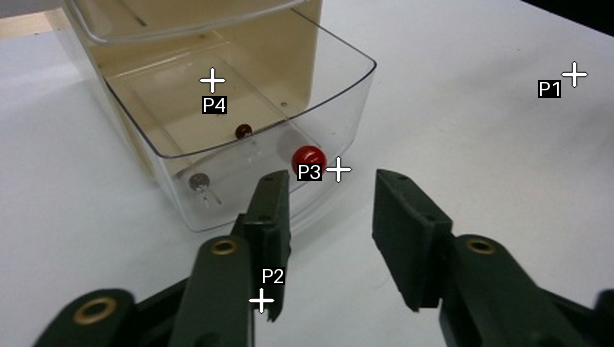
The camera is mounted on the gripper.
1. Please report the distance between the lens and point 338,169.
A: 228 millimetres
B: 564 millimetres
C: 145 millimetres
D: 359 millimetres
A
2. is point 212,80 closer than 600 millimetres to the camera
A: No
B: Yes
B
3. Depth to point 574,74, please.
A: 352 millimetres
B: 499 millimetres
A
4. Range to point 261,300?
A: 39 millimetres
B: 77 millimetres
B
